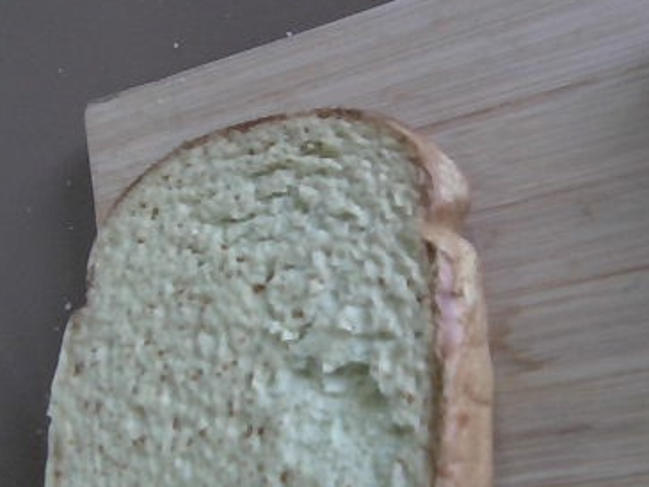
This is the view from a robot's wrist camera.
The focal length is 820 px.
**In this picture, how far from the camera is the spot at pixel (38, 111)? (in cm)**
28.2 centimeters

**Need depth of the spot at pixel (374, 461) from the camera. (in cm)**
15.8 centimeters

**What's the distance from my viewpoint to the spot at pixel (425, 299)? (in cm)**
16.2 centimeters

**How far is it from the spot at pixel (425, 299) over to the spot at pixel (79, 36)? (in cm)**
17.6 centimeters

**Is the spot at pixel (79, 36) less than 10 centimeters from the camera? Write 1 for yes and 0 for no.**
0

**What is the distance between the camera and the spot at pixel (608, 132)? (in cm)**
19.1 centimeters

